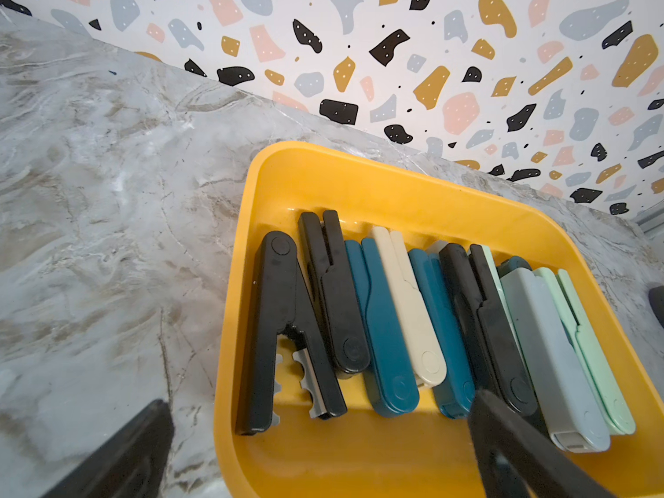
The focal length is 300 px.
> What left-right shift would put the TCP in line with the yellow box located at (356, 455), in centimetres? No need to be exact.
right 3
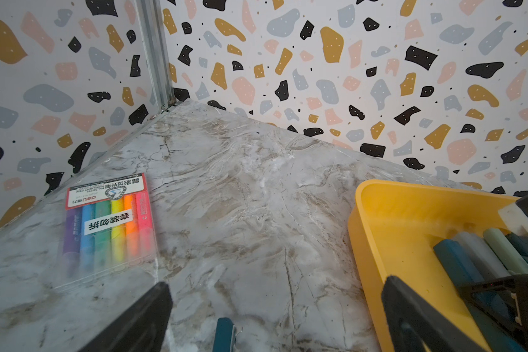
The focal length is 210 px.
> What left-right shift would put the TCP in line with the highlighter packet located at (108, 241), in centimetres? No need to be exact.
left 19
